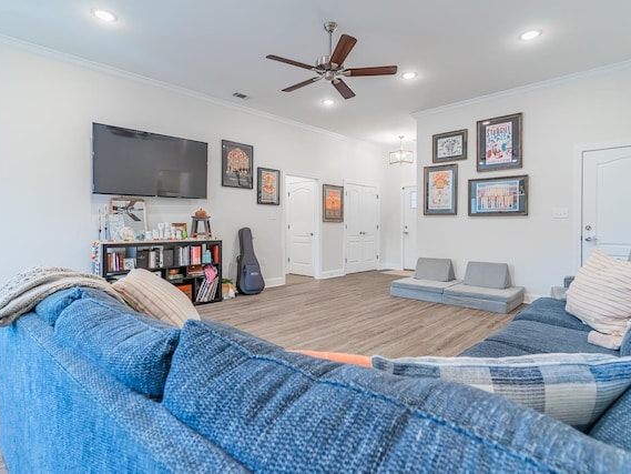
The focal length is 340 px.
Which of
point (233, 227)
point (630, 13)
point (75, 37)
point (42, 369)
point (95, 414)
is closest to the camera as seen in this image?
point (95, 414)

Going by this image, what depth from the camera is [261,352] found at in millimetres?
600

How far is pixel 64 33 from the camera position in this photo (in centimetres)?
340

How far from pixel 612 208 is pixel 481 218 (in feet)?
4.83

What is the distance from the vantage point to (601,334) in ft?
5.48

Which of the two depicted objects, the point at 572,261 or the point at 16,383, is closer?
the point at 16,383

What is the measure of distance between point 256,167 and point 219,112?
0.98 meters

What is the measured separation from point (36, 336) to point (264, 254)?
4.72 m

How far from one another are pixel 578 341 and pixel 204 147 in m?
4.64

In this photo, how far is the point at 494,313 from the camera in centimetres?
396

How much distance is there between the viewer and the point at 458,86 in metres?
4.40

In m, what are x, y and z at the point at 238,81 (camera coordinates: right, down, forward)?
(-0.98, -2.01, 4.41)

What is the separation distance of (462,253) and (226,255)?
3624mm

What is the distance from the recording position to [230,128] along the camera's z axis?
526cm

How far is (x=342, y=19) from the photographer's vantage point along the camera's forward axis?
3.04 metres

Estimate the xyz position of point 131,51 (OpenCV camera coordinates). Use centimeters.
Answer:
(-197, -198, 370)

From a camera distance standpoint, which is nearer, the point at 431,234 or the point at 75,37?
the point at 75,37

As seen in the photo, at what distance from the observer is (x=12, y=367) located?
1318 mm

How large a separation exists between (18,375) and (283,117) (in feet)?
17.2

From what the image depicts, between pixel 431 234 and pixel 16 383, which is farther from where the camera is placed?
pixel 431 234

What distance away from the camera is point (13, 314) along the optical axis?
1271 mm

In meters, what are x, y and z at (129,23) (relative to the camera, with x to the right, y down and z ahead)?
(-1.71, -1.97, 3.19)

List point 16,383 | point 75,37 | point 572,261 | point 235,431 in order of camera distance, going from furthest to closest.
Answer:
point 572,261 → point 75,37 → point 16,383 → point 235,431
